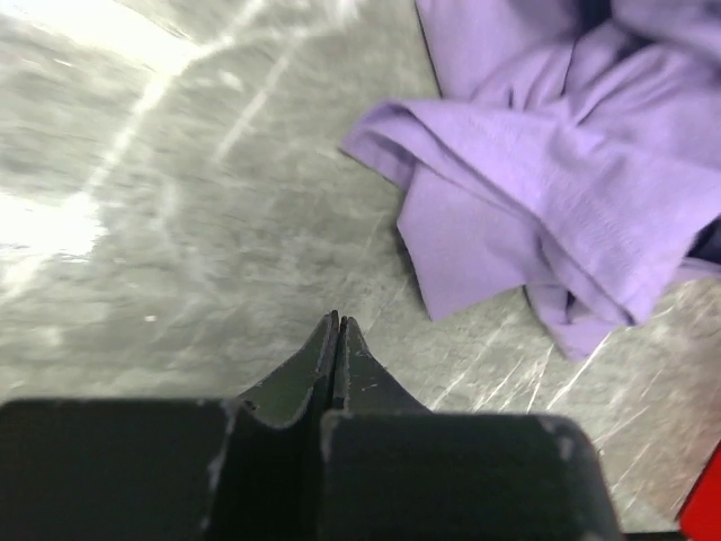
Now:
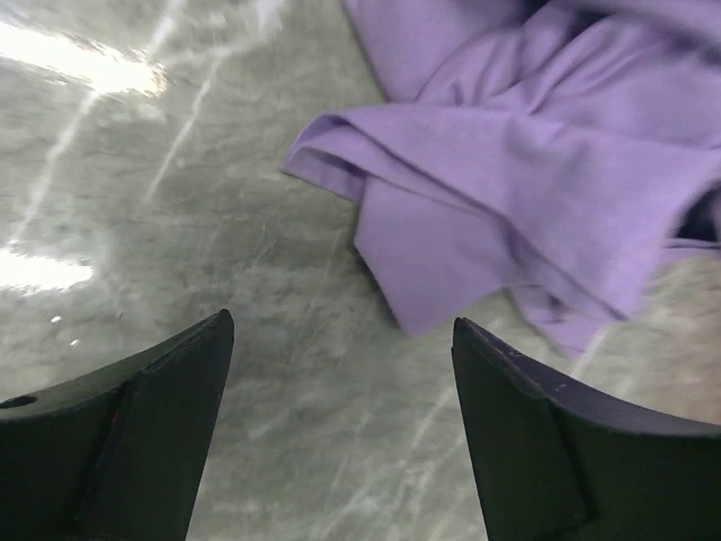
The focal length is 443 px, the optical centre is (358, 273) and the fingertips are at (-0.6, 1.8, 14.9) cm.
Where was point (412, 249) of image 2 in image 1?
[448, 238]
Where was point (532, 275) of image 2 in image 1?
[556, 274]
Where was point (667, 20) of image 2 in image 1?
[710, 52]
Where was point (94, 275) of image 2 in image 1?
[159, 224]
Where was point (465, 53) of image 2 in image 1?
[520, 61]
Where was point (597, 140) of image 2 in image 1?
[635, 155]
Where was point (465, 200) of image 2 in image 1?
[504, 197]
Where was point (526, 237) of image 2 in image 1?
[556, 238]
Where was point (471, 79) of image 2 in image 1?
[524, 86]
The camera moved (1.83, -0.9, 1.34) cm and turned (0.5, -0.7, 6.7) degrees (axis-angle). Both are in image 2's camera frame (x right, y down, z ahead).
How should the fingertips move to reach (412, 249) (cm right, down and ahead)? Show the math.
Same point in image 1: (448, 238)
Lens distortion: small
Corrected for the turn = (448, 238) rotated by (-0.5, 0.7, -6.7) degrees = (449, 231)
Parallax in x = 449 − 412 = 37 px
Pixels from centre = 449 − 358 = 91 px
Depth = (focal length × move right − pixels from centre × move ahead) / parallax = (443 × 1.83 − 91 × 1.34) / 37 = (810.69 − 121.94) / 37 = 688.75 / 37 = 18.6 cm
Right of the camera = (x − centre x) × depth / focal length = (412 − 358) × 18.6 / 443 = 2.3 cm
Down from the camera = (y − centre y) × depth / focal length = (249 − 273) × 18.6 / 443 = -1.0 cm
From the fingertips = (right, down, depth) − fingertips = (2.3, -1.0, 18.6) − (-0.6, 1.8, 14.9) = (2.9, -2.8, 3.7) cm
Between the fingers? no
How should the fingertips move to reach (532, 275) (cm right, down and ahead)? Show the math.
Same point in image 1: (556, 274)
Lens distortion: small
Corrected for the turn = (556, 274) rotated by (-0.5, 0.7, -6.7) degrees = (561, 254)
Parallax in x = 561 − 532 = 29 px
Pixels from centre = 561 − 358 = 203 px
Depth = (focal length × move right − pixels from centre × move ahead) / parallax = (443 × 1.83 − 203 × 1.34) / 29 = (810.69 − 272.02) / 29 = 538.67 / 29 = 18.6 cm
Right of the camera = (x − centre x) × depth / focal length = (532 − 358) × 18.6 / 443 = 7.3 cm
Down from the camera = (y − centre y) × depth / focal length = (275 − 273) × 18.6 / 443 = 0.1 cm
From the fingertips = (right, down, depth) − fingertips = (7.3, 0.1, 18.6) − (-0.6, 1.8, 14.9) = (7.9, -1.7, 3.7) cm
Between the fingers? no
